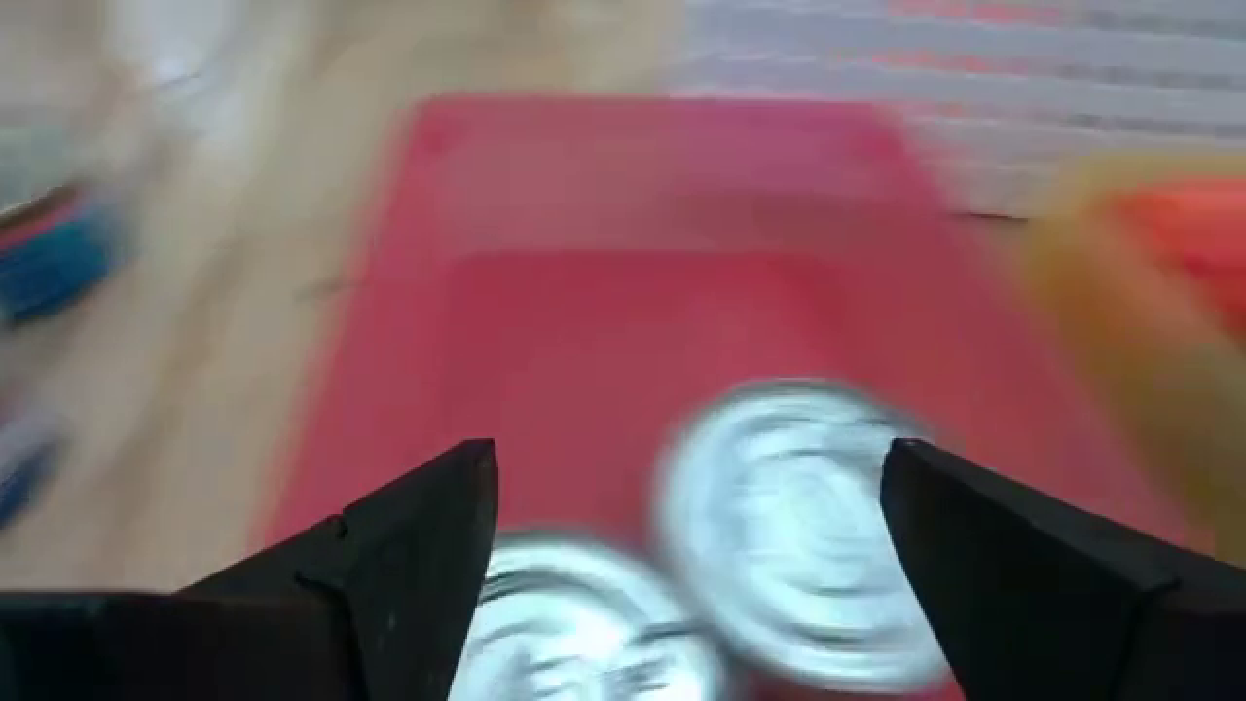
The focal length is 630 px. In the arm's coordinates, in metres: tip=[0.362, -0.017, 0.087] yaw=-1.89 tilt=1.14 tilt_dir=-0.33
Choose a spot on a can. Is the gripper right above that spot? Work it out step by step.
Can: pixel (768, 513)
Spot straight below the gripper: (664, 591)
Offset right in the picture ≈ 0.026 m
Offset up in the picture ≈ 0.019 m
Picture right, in the arm's axes = (cos(yaw), sin(yaw)) = (cos(-1.89), sin(-1.89)) = (-0.314, -0.949)
Picture up, in the arm's axes = (-sin(yaw), cos(yaw)) = (0.949, -0.314)
Move = offset right × picture right + offset up × picture up = 0.026 × (-0.314, -0.949) + 0.019 × (0.949, -0.314) = (0.010, -0.031) m
Goal = tip + move = (0.362, -0.017) + (0.010, -0.031) = (0.372, -0.048) m
Distance to move = √(0.010² + (-0.031)²) = 0.033 m
Lined up (within 0.02 m)? 0.033 ≥ 0.02, so no
